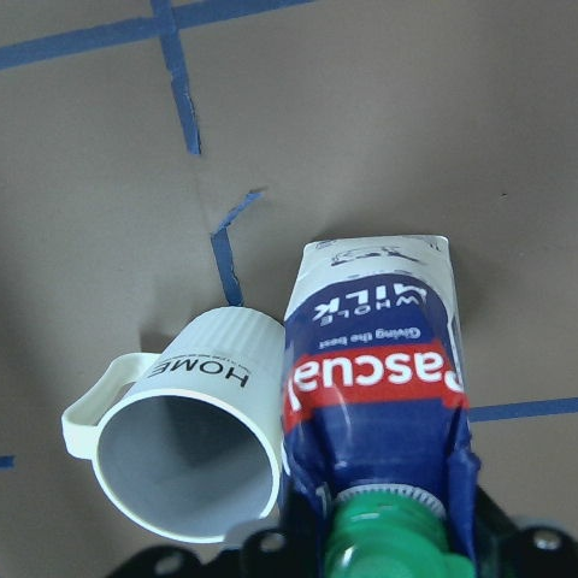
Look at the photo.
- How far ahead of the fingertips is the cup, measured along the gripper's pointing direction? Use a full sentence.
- Counting only the direction the gripper points, the cup is ahead of the jaw tips by 14.2 cm.
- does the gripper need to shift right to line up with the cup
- no
